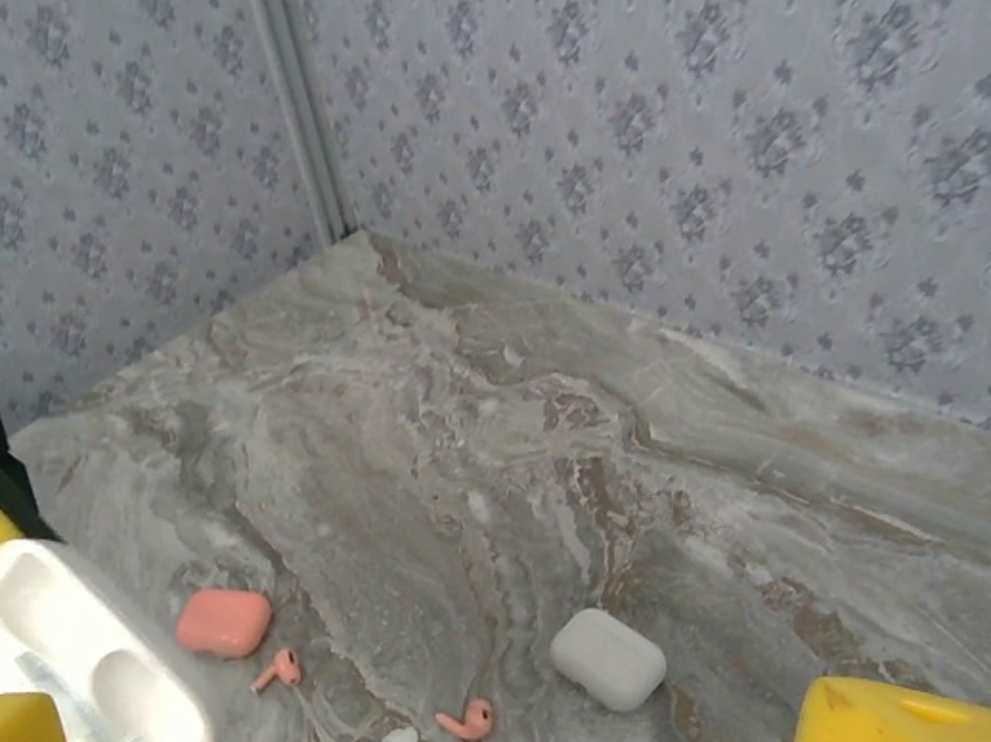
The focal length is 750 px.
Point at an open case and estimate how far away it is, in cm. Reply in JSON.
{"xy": [79, 706], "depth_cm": 13.5}
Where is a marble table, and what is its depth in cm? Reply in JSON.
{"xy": [574, 459], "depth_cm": 55.2}
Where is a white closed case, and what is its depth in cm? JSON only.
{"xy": [607, 656], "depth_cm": 40.7}
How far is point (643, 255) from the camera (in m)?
0.656
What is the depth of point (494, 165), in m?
0.723
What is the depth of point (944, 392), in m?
0.529
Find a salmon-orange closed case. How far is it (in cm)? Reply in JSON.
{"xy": [224, 624], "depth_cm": 47.4}
